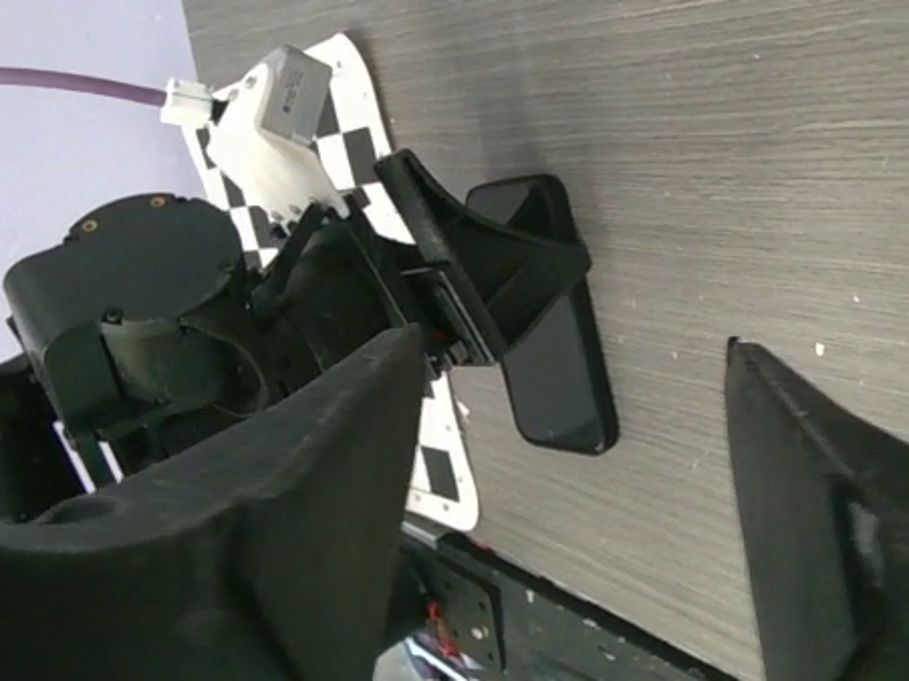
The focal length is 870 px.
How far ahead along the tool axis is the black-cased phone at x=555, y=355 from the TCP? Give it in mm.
175

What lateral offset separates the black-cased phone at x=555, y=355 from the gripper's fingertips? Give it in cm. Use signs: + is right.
-1.5

